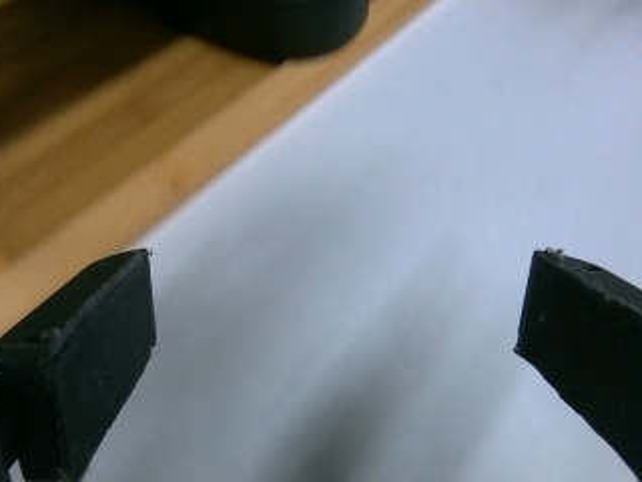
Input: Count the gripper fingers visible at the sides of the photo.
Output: two
Input: Check if the surface at [151, 436] is closer to camera than the surface at [121, 57].
Output: Yes
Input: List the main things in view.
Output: two gripper fingers, a white surface, a brown surface, a dark rounded object
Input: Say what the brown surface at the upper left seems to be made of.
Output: wood, possibly bamboo
Input: In this picture, how far from the camera is the point located at [3, 151] in mm? Roughly is fine. Digits only.
Output: 180
